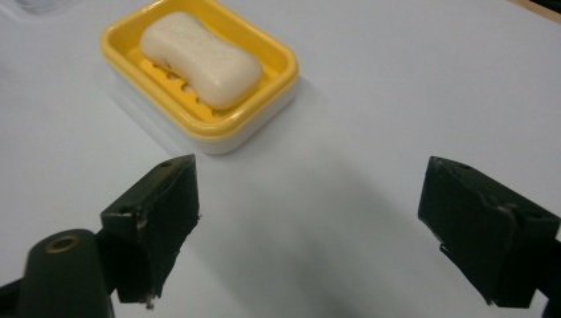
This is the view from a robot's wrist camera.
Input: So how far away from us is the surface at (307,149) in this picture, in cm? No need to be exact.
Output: approximately 21 cm
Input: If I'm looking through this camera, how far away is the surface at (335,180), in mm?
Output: approximately 200 mm
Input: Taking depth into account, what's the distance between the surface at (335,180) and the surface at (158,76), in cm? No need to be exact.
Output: approximately 15 cm
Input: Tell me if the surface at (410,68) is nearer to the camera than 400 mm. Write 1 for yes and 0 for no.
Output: 1
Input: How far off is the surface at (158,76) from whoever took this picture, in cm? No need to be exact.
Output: approximately 21 cm
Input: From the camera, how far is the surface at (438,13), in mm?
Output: approximately 294 mm
